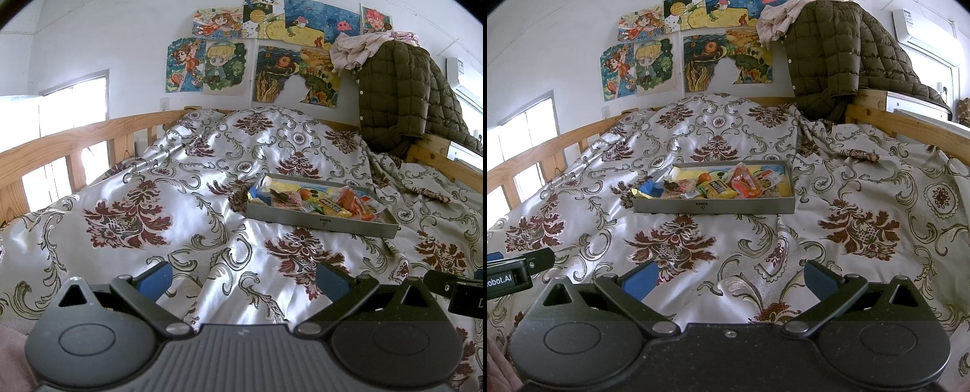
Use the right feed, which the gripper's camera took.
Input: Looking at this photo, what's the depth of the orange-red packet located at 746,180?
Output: 46.5 cm
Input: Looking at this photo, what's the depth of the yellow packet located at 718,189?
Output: 48.1 cm
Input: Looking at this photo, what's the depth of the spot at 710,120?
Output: 85.8 cm
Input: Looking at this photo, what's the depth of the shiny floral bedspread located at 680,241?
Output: 40.3 cm
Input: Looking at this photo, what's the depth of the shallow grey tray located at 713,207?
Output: 44.9 cm
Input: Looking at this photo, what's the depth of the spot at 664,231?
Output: 42.1 cm
